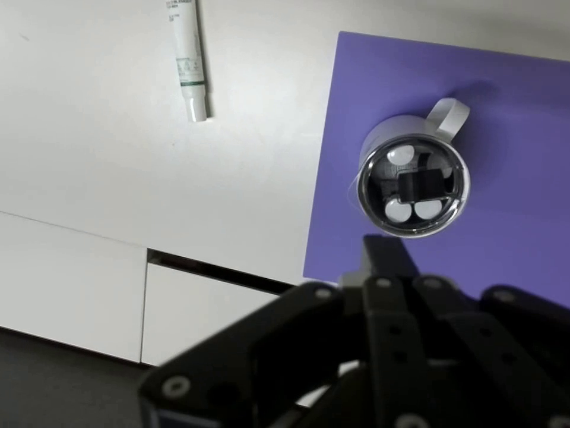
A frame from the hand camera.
- closer to camera (point (75, 91) vs the lid seen at (381, 178)): The lid seen at (381, 178)
- sensor-to-point (181, 372) distance: 3.6 inches
- point (121, 259) z distance from camera: 20.9 inches
- closer: point (21, 216) or point (210, 25): Point (210, 25)
